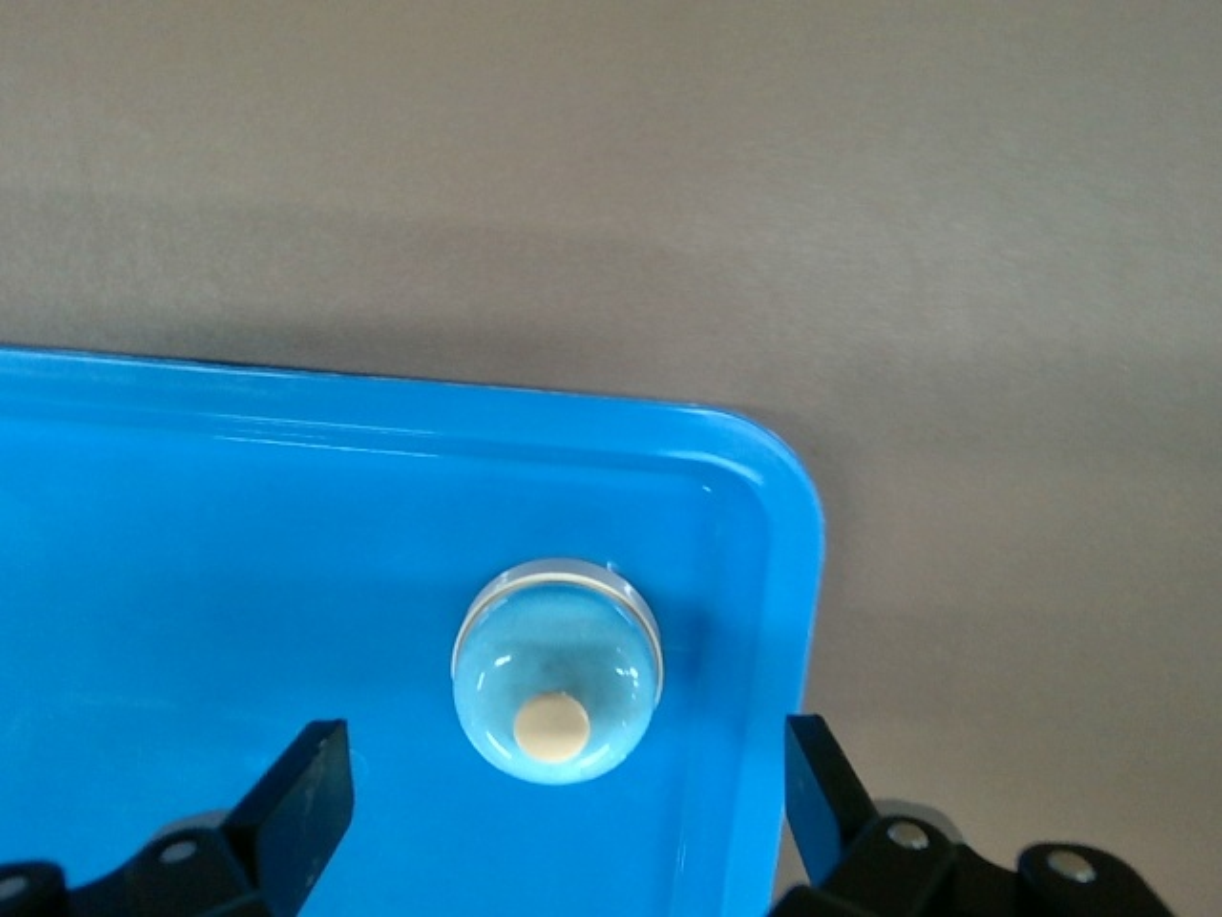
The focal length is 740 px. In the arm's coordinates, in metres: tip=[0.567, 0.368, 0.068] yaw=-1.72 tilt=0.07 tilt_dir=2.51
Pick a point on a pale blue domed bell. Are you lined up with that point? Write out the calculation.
Pale blue domed bell: pixel (556, 671)
Where the gripper would land: (577, 665)
Error right in the image ~ -0.006 m
Error up in the image ~ -0.002 m
Image right, in the arm's axes = (cos(yaw), sin(yaw)) = (cos(-1.72), sin(-1.72)) = (-0.149, -0.989)
Image up, in the arm's axes = (-sin(yaw), cos(yaw)) = (0.989, -0.149)
Move = error right * image right + error up * image up = -0.006 * (-0.149, -0.989) + (-0.002) * (0.989, -0.149) = (-0.001, 0.006) m
Target = tip + move = (0.567, 0.368) + (-0.001, 0.006) = (0.566, 0.374) m
Length of the move = sqrt((-0.001)**2 + 0.006**2) = 0.006 m
Lined up (within 0.02 m)? 0.006 < 0.02, so yes
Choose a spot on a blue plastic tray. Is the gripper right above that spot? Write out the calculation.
Blue plastic tray: pixel (230, 535)
Where the gripper would land: (577, 665)
Error right in the image ~ -0.109 m
Error up in the image ~ 0.027 m
Image right, in the arm's axes = (cos(yaw), sin(yaw)) = (cos(-1.72), sin(-1.72)) = (-0.149, -0.989)
Image up, in the arm's axes = (-sin(yaw), cos(yaw)) = (0.989, -0.149)
Move = error right * image right + error up * image up = -0.109 * (-0.149, -0.989) + 0.027 * (0.989, -0.149) = (0.043, 0.104) m
Target = tip + move = (0.567, 0.368) + (0.043, 0.104) = (0.610, 0.472) m
Length of the move = sqrt(0.043**2 + 0.104**2) = 0.113 m
Lined up (within 0.02 m)? 0.113 >= 0.02, so no
